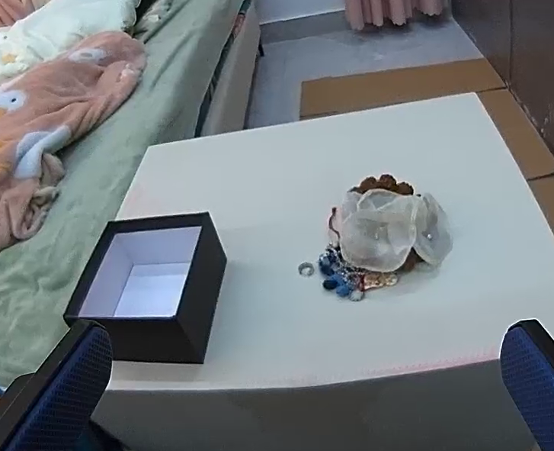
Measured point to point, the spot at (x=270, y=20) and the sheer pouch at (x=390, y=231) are 1.76 meters apart.
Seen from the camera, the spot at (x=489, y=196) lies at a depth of 0.40 meters.
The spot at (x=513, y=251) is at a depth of 0.35 meters.
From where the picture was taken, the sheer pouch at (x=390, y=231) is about 0.35 meters away.
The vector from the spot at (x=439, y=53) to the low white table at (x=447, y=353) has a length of 1.50 meters.
